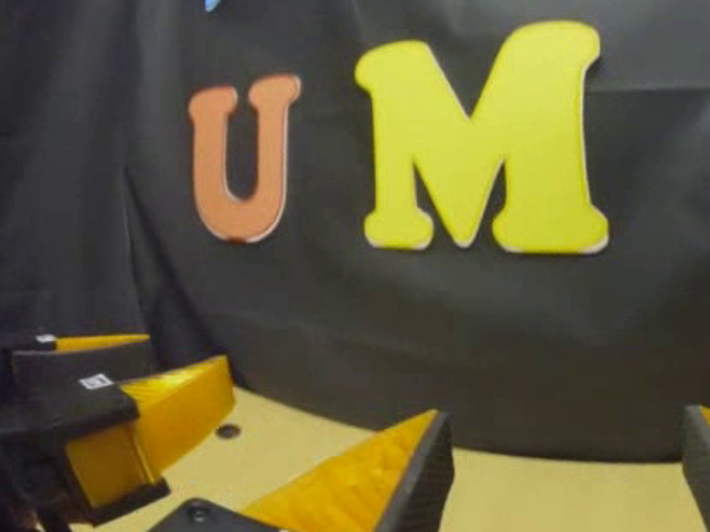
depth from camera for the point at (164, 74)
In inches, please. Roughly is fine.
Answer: Depth: 48in.
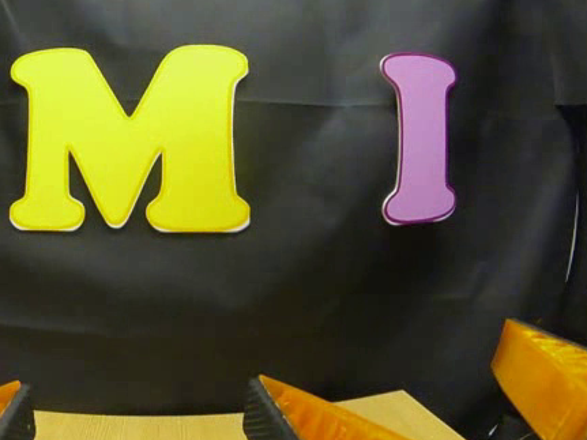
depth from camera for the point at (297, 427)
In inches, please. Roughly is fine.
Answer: Depth: 4in.
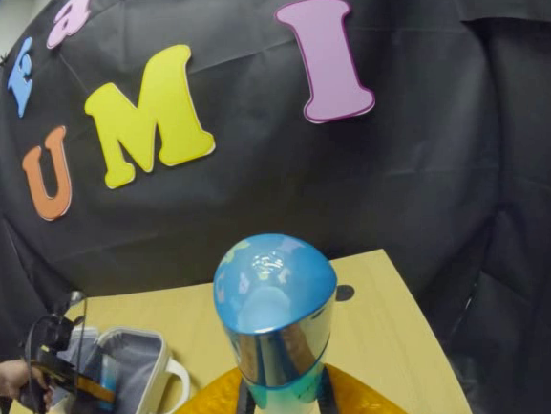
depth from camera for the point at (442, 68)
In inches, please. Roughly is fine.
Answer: Depth: 26in.
